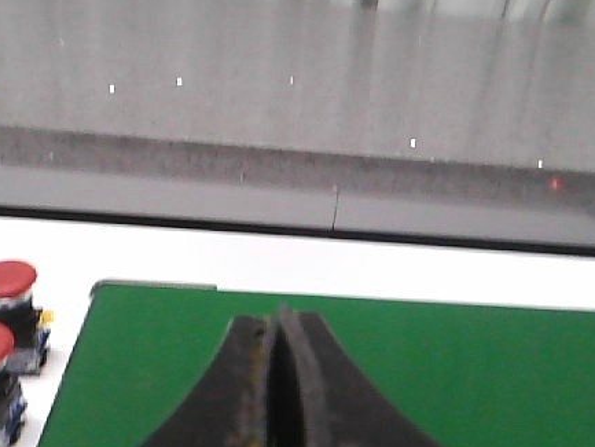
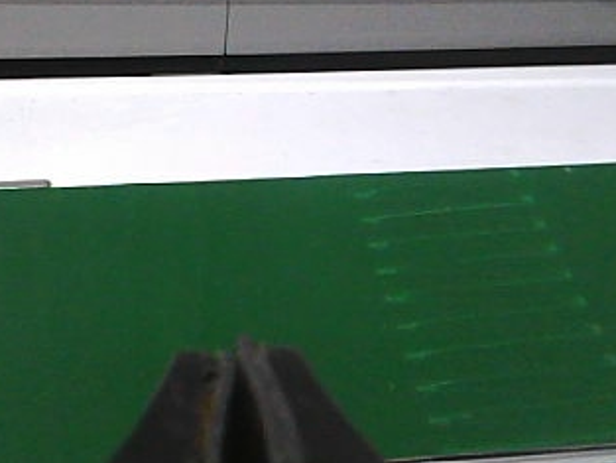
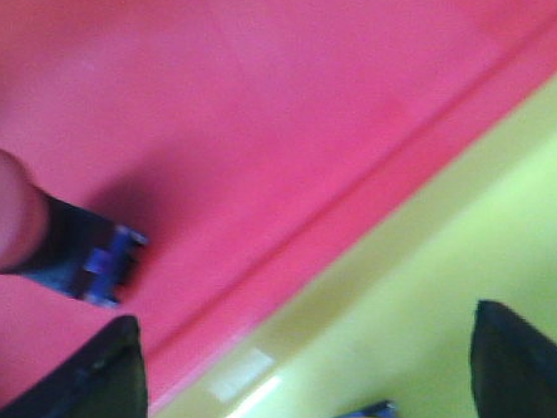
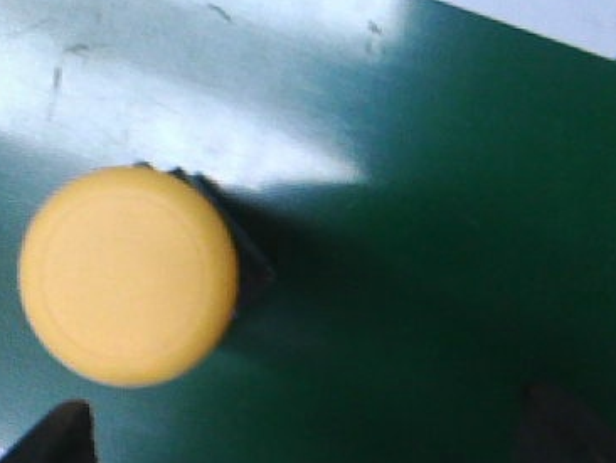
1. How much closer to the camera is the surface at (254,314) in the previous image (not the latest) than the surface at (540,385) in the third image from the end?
6.5 inches
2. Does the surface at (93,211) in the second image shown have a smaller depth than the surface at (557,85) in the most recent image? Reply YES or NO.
NO
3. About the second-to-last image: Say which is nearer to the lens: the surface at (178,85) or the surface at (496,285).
the surface at (496,285)
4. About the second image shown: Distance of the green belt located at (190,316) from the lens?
14.7 inches
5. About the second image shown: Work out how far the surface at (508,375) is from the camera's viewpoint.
14.5 inches
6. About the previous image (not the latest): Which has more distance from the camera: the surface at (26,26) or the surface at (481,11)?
the surface at (26,26)
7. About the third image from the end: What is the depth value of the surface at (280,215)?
16.5 inches
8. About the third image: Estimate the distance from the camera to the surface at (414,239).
8.8 inches
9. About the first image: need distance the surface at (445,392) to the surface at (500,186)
11.1 inches
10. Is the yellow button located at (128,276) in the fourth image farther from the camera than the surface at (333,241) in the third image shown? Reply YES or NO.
NO
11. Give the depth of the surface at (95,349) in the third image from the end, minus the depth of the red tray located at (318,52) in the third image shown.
4.0 inches
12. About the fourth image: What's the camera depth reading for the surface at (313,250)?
8.5 inches
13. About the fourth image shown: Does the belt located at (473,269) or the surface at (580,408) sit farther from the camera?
the belt located at (473,269)
